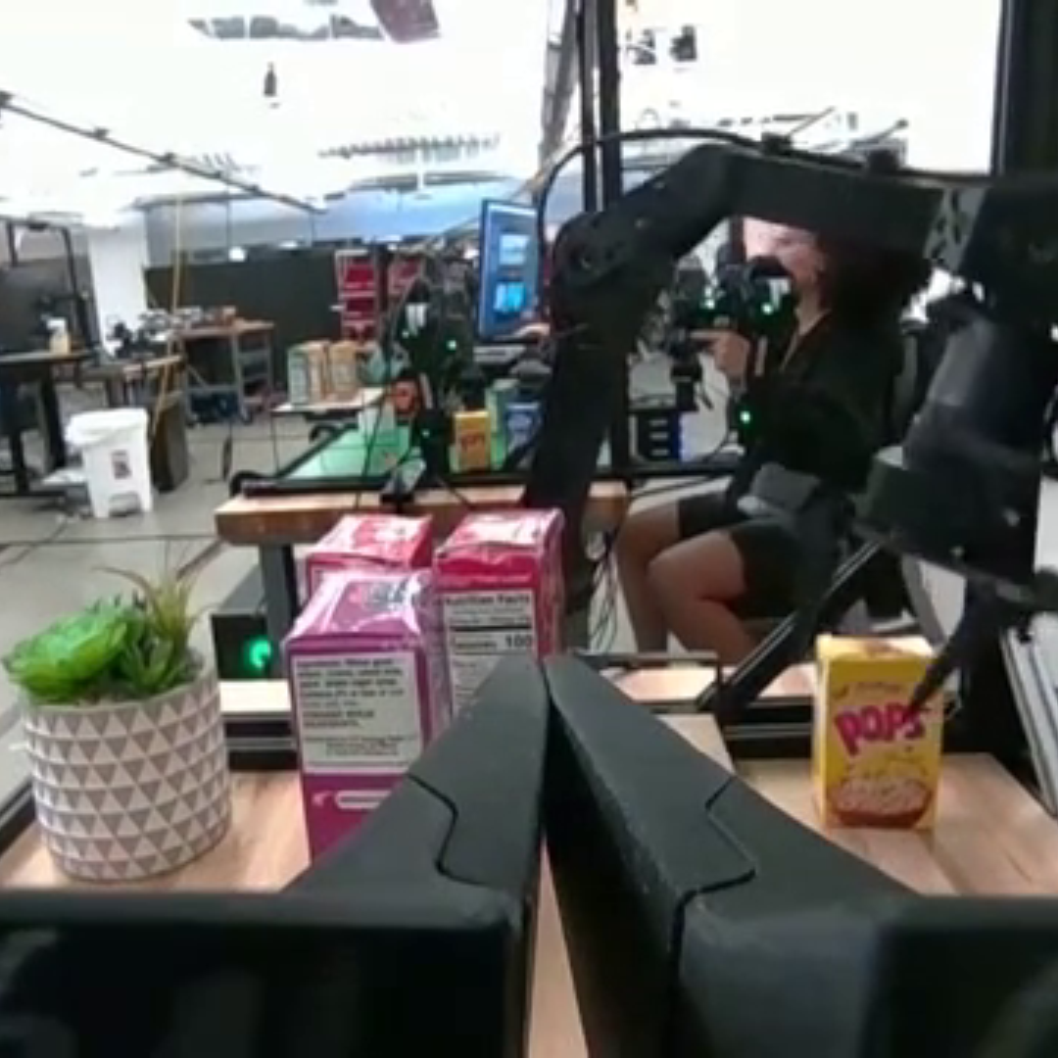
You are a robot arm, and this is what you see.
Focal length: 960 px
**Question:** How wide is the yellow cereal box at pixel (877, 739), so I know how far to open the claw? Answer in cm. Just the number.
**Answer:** 7.6

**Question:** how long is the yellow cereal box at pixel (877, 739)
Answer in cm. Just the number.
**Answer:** 13.0

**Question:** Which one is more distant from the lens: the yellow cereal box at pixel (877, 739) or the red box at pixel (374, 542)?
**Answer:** yellow cereal box

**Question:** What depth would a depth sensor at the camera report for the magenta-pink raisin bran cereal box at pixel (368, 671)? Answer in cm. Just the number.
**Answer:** 28.5

